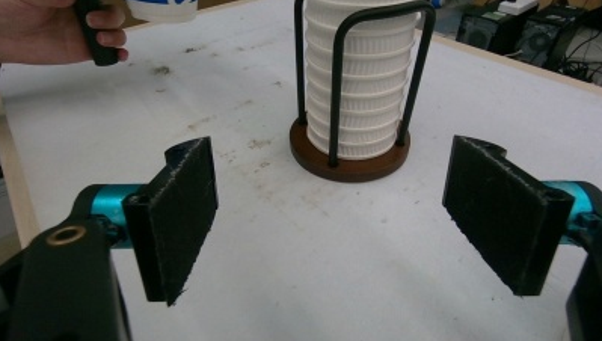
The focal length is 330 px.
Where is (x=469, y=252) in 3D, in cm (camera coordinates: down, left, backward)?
(5.4, -11.1, -21.2)

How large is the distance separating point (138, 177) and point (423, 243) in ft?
0.754

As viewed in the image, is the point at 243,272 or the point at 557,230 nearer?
the point at 557,230

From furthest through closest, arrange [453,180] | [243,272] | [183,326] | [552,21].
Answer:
[552,21] > [243,272] > [183,326] > [453,180]

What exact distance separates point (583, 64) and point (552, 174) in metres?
1.945

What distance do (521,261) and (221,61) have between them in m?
0.430

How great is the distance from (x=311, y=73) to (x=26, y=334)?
223 millimetres

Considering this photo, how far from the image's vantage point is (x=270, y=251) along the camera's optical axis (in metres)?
0.217

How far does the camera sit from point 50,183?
27.1cm

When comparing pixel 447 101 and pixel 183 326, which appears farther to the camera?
pixel 447 101

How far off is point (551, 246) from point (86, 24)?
401mm

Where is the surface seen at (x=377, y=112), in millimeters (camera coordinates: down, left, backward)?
(-42, -56, -238)

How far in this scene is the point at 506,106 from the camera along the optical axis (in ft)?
1.116

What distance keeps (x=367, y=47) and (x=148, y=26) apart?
47.8 cm

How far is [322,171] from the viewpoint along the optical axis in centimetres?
26.3

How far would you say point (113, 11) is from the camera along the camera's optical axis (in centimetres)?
32.6

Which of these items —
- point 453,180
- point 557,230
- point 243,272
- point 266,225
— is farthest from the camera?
point 266,225

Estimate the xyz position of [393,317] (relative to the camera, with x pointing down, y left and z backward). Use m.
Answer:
(0.083, -0.052, -0.182)

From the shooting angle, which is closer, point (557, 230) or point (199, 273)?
point (557, 230)

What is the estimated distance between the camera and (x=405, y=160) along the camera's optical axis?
0.905 feet

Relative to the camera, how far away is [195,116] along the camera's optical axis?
1.112ft

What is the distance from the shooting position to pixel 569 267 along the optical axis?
20.1 centimetres

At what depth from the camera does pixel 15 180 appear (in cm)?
27.6
